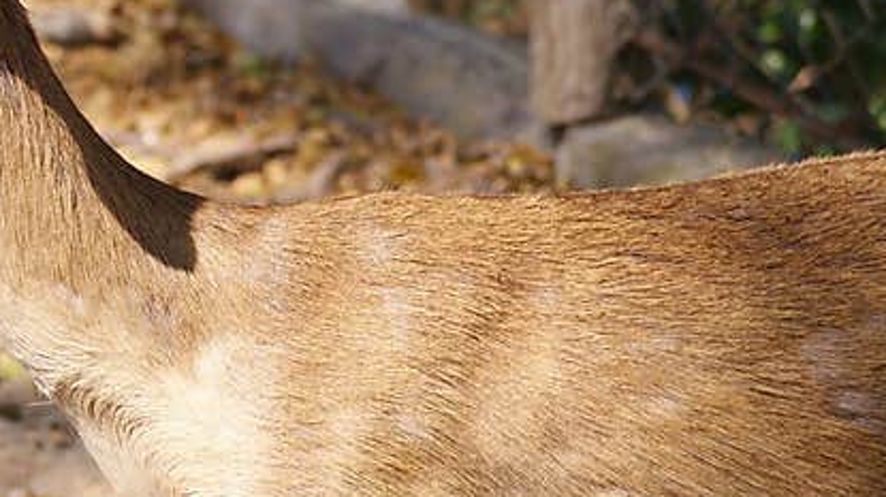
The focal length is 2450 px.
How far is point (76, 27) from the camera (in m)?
7.465
